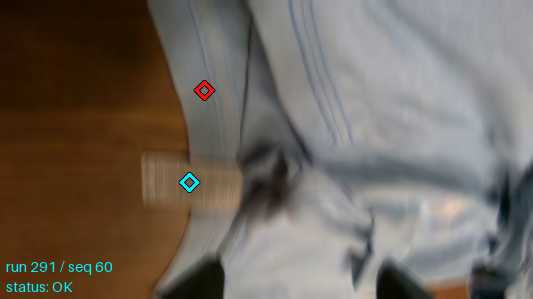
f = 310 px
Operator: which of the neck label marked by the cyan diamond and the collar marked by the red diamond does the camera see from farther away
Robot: The neck label.
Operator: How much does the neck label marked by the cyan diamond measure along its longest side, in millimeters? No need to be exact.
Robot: About 49 mm.
